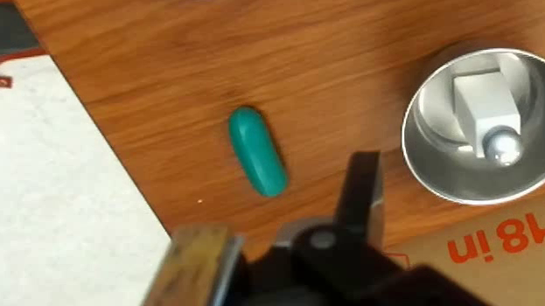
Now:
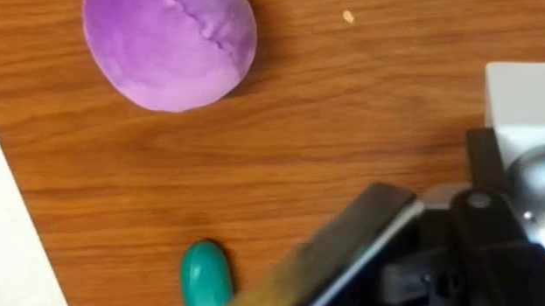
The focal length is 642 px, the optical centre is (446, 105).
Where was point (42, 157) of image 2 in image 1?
[98, 71]
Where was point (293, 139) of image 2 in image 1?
[294, 11]
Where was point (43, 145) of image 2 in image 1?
[97, 61]
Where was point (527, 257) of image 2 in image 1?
on the gripper
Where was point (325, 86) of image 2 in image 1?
out of view
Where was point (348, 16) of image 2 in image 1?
out of view
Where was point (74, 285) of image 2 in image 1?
[144, 170]
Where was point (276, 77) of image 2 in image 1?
out of view
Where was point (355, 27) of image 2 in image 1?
out of view
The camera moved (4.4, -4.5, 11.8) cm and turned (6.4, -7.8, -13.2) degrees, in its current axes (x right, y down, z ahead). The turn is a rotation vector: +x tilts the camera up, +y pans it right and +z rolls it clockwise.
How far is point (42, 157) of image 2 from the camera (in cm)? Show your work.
In image 1: (98, 71)
Lens distortion: small
With the camera's turn undone = (98, 71) rotated by (-6.4, 7.8, 13.2) degrees = (213, 78)
Parallax in x = 213 − 42 = 171 px
Pixels from centre = 213 − 446 = -233 px
Depth = (focal length × move right − pixels from centre × move ahead) / parallax = (642 × 4.4 − (-233) × 11.8) / 171 = (2824.8 − (-2749.4)) / 171 = 5574.2 / 171 = 32.6 cm
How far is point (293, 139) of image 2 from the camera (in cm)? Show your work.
In image 1: (294, 11)
Lens distortion: small
With the camera's turn undone = (294, 11) rotated by (-6.4, 7.8, 13.2) degrees = (401, 63)
Parallax in x = 401 − 293 = 108 px
Pixels from centre = 401 − 446 = -45 px
Depth = (focal length × move right − pixels from centre × move ahead) / parallax = (642 × 4.4 − (-45) × 11.8) / 108 = (2824.8 − (-531)) / 108 = 3355.8 / 108 = 31.1 cm
